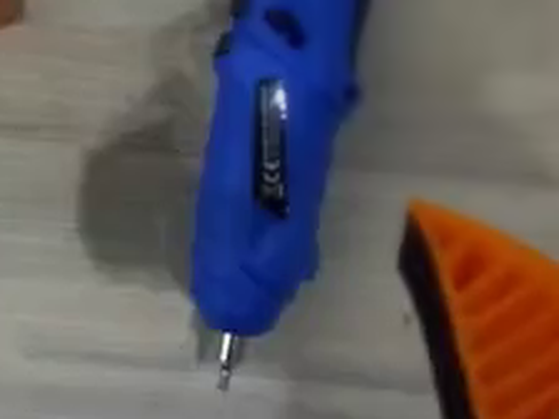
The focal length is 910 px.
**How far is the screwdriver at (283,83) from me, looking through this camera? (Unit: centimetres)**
32.4 cm

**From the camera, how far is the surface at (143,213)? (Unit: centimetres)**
37.1 cm

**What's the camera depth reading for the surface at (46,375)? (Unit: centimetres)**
37.8 cm

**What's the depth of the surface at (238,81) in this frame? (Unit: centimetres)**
32.7 cm

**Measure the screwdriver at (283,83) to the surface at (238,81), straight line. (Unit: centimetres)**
1.6 cm

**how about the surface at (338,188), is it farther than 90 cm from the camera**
No

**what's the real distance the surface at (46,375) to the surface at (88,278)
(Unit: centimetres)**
4.6 cm

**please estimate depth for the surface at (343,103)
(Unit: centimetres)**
33.7 cm

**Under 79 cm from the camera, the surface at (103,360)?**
Yes

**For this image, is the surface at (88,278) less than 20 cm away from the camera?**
No

